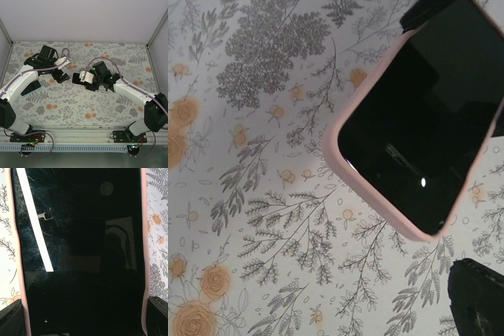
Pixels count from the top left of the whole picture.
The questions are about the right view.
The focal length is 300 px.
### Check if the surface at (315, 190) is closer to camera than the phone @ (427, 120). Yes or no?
no

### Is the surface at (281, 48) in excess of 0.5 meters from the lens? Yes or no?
no

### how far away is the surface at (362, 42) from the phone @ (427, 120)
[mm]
roughly 205 millimeters

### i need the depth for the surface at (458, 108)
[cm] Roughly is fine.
roughly 17 centimeters

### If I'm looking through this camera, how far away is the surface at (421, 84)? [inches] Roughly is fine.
roughly 6 inches

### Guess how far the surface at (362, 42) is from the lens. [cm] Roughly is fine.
roughly 33 centimeters

